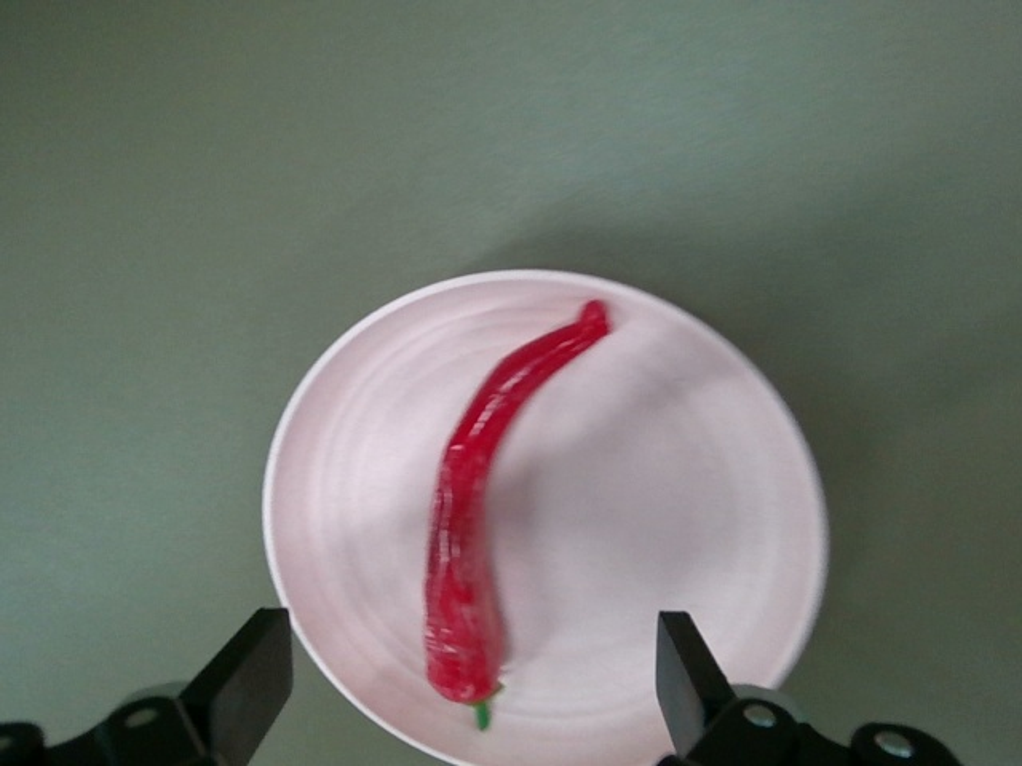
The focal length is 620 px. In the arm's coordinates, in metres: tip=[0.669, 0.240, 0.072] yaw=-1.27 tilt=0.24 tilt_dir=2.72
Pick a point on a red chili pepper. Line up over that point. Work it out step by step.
Red chili pepper: pixel (463, 613)
Going straight down, the gripper lands at: (519, 504)
Gap right in the image ~ -0.019 m
Gap up in the image ~ -0.039 m
Image right, in the arm's axes = (cos(yaw), sin(yaw)) = (cos(-1.27), sin(-1.27)) = (0.296, -0.955)
Image up, in the arm's axes = (-sin(yaw), cos(yaw)) = (0.955, 0.296)
Move = gap right * image right + gap up * image up = -0.019 * (0.296, -0.955) + (-0.039) * (0.955, 0.296) = (-0.043, 0.007) m
Goal = tip + move = (0.669, 0.240) + (-0.043, 0.007) = (0.626, 0.247) m
Length of the move = sqrt((-0.043)**2 + 0.007**2) = 0.044 m
Lined up already (within 0.02 m)? 0.044 >= 0.02, so no
